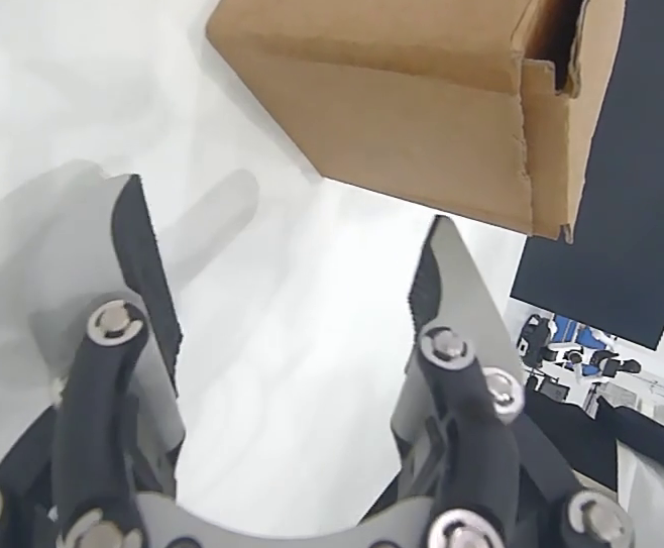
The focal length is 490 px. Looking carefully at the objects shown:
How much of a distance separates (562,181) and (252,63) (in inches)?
3.30

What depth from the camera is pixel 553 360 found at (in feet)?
22.798

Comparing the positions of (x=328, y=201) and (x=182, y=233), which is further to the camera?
(x=328, y=201)

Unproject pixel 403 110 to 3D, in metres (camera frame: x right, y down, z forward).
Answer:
(0.017, -0.039, 0.114)

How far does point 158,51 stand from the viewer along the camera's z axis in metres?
0.110

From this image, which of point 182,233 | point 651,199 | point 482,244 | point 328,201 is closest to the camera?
point 182,233

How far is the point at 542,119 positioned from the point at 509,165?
0.060 ft

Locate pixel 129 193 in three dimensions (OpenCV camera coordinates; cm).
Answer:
(-4.5, -1.8, 10.4)

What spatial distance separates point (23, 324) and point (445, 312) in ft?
0.306

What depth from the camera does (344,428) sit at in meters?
0.300

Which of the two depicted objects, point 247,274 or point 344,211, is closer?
point 247,274

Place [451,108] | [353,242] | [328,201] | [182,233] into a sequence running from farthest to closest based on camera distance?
[353,242] > [328,201] > [182,233] > [451,108]

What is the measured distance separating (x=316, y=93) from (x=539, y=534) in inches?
4.10

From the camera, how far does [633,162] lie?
98.5cm

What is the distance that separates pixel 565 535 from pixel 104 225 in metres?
0.094

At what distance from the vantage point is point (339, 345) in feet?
0.838

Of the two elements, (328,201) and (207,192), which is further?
(328,201)

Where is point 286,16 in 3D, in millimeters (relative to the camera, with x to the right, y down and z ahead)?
(-11, -62, 110)

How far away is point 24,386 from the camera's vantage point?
0.110 m

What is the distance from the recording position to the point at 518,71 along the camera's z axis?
0.293ft

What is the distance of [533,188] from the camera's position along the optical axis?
12.8 centimetres

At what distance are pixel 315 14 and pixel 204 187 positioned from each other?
2.28 inches

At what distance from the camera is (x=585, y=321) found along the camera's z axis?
1.121 metres
